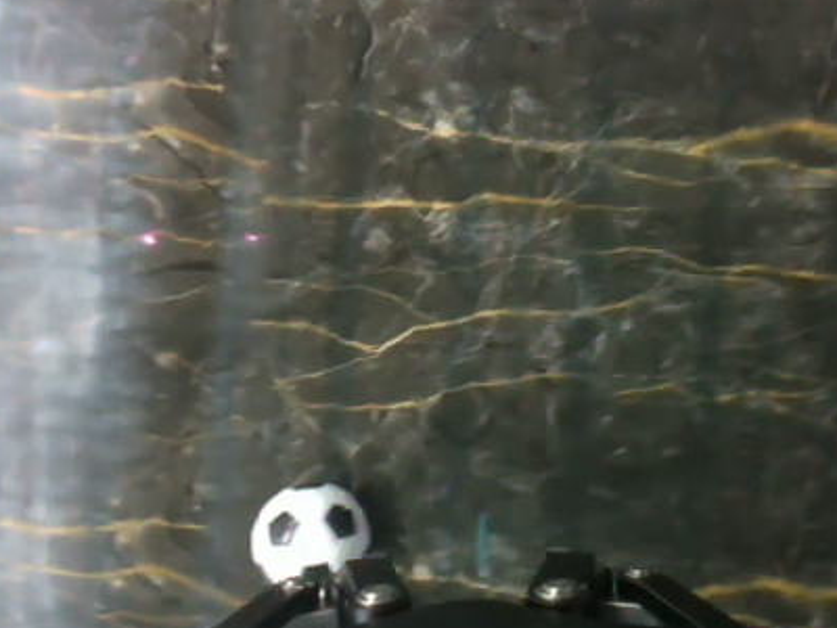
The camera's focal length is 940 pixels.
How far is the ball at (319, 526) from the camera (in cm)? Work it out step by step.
True size ≈ 3.6 cm
Edges: (250, 541), (365, 517)
Size in pixels = √((365 - 250)² + (541 - 517)²) = 117 px
Distance = focal length · true size / size in pixels = 940 · 3.6 / 117 = 28.9 cm
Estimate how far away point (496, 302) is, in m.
0.310
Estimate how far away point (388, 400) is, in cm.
31.3
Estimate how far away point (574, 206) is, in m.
0.308
